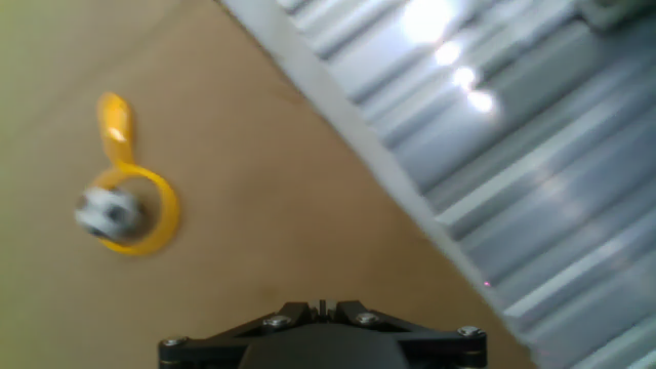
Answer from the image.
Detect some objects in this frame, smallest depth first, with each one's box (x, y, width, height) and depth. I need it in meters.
1. small soccer ball: [75, 188, 67, 54]; 0.288 m
2. yellow plastic ring: [91, 93, 88, 162]; 0.318 m

